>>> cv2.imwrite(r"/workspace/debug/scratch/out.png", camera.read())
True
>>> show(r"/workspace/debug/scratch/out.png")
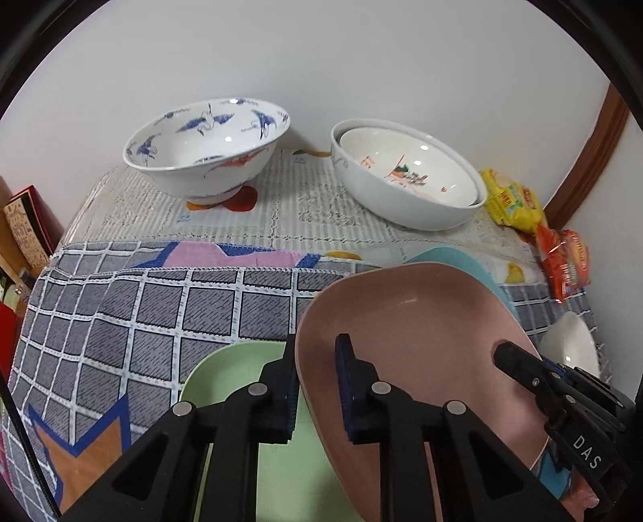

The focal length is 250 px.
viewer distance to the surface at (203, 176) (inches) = 7.0
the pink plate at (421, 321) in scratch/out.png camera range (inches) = 5.8
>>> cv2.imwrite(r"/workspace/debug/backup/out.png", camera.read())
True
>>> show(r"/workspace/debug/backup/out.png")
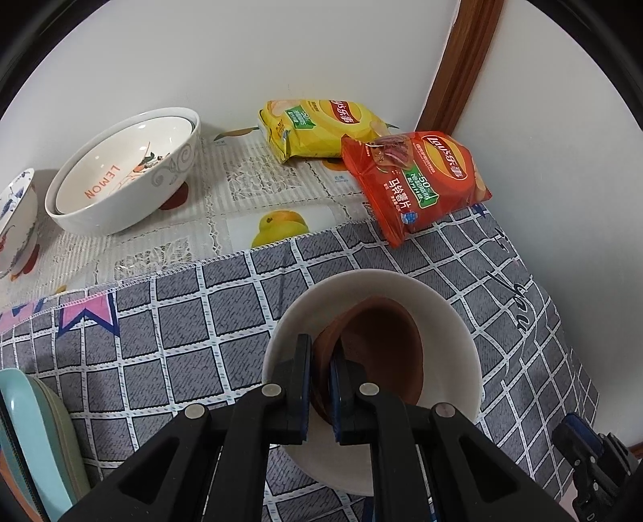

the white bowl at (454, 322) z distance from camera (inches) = 5.3
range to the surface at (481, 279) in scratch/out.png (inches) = 8.1
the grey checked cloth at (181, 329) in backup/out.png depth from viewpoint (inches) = 6.2
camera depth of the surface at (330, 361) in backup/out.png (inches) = 4.0
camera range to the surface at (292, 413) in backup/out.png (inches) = 2.7
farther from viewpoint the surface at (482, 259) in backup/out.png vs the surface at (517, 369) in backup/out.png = surface at (482, 259) in backup/out.png
